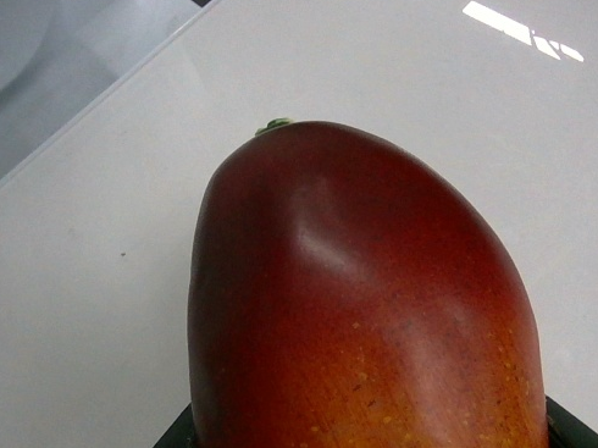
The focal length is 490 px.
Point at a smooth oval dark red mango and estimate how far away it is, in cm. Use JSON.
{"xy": [367, 385], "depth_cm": 6.4}
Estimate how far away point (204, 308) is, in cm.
7.5
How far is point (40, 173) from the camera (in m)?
0.18
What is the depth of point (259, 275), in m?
0.07
